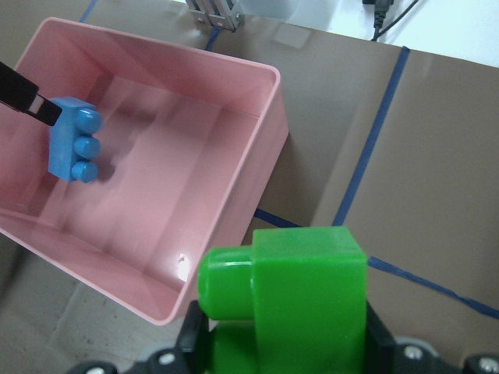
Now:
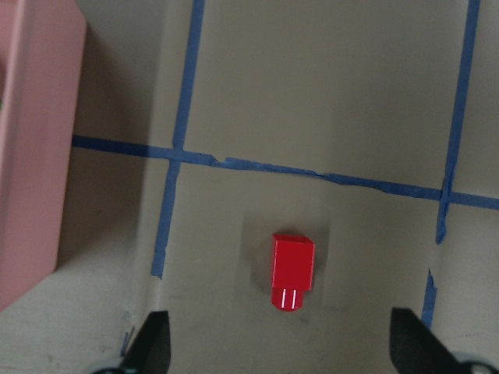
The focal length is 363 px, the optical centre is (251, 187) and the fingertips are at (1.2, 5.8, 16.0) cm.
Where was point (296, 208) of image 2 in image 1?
[429, 322]
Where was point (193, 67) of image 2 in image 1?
[360, 177]
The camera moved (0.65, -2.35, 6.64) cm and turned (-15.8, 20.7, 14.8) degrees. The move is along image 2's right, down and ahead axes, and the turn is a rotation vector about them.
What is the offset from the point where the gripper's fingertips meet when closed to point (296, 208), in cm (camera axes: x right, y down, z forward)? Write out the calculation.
In image 1: (429, 322)
Lens distortion: small
With the camera's turn undone = (429, 322) rotated by (15.8, -20.7, -14.8) degrees = (294, 182)
Parallax in y = 182 - 208 = -26 px
Pixels from centre = 182 - 187 = -5 px
Depth = (focal length × move down - pixels from centre × move ahead) / parallax = (363 × (-2.35) - (-5) × 6.64) / (-26) = (-853.05 - (-33.2)) / (-26) = -819.85 / (-26) = 31.5 cm
Right of the camera = (x - centre x) × depth / focal length = (296 - 251) × 31.5 / 363 = 3.9 cm
Down from the camera = (y - centre y) × depth / focal length = (208 - 187) × 31.5 / 363 = 1.8 cm
Offset = (right, down, depth) - fingertips = (3.9, 1.8, 31.5) - (1.2, 5.8, 16.0) = (2.7, -4.0, 15.5) cm
Is that point where the fingertips would close? no
